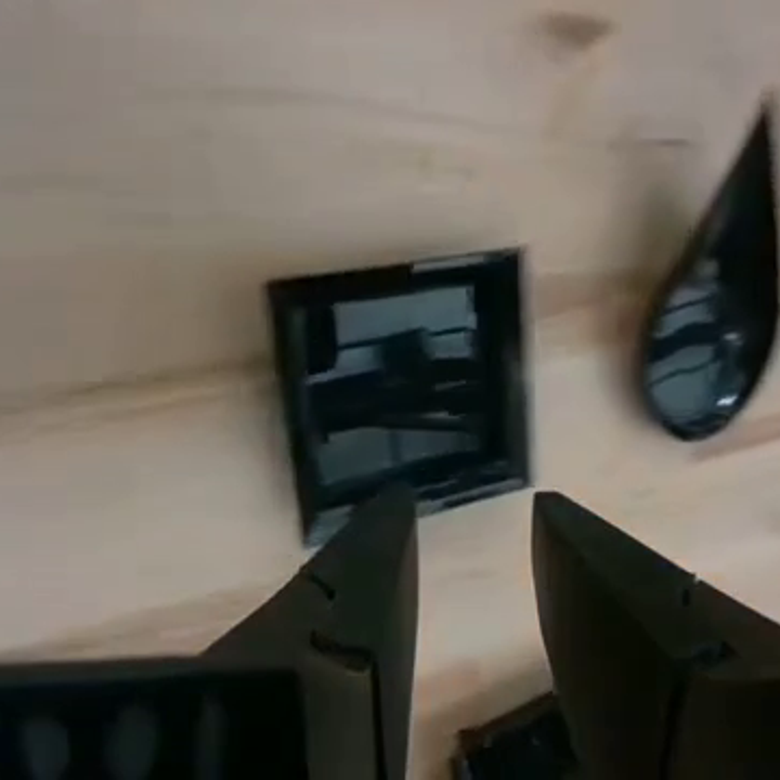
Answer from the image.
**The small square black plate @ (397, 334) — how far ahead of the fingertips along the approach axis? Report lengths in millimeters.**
59 millimeters forward.

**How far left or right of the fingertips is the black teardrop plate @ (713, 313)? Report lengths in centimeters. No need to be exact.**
My estimate is 7 centimeters right.

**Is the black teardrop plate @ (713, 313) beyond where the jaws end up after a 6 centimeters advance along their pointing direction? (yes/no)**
Yes

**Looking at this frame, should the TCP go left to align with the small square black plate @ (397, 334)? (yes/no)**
Yes

